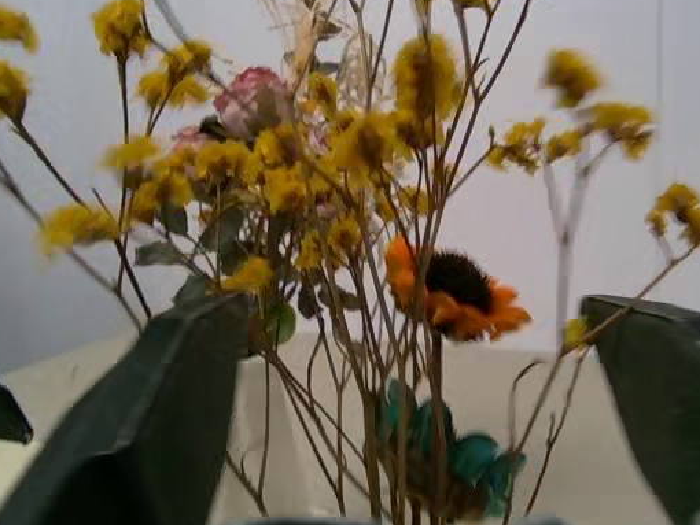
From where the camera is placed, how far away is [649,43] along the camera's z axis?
0.557m

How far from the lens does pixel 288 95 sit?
9.40 inches

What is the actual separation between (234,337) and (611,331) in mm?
67

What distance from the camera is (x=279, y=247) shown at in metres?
0.265

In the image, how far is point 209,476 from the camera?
0.262 ft

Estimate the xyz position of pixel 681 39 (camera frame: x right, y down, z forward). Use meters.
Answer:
(0.346, -0.234, 0.544)

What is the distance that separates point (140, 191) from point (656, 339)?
22.2 cm

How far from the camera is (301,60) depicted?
256 mm

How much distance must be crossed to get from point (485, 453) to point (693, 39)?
1.551 ft

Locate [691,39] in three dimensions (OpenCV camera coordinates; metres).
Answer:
(0.354, -0.233, 0.540)

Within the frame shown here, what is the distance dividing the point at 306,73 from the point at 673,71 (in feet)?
1.575

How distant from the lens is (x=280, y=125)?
0.784 ft

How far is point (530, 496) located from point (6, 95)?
0.397m

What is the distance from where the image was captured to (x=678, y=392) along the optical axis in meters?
0.075

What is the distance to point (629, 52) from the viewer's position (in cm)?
56.6

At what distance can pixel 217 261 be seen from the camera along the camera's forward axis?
277mm

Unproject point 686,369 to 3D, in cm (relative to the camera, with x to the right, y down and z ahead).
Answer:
(4.6, 1.5, 7.3)
